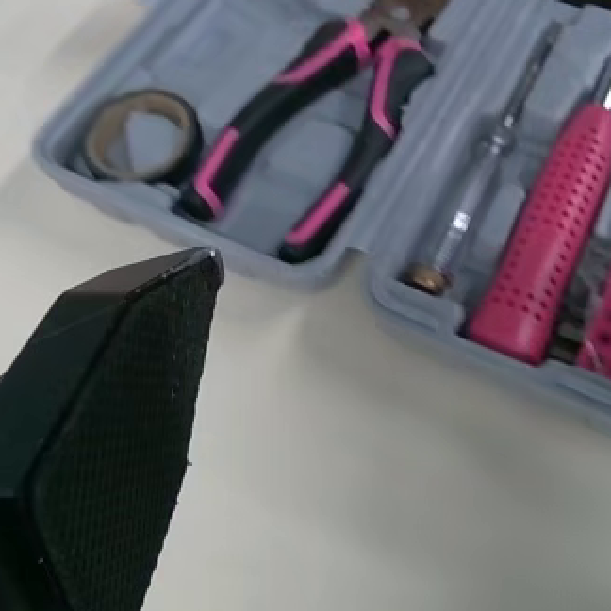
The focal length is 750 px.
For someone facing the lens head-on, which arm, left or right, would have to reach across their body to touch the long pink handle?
right

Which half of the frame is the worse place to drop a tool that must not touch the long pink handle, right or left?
right

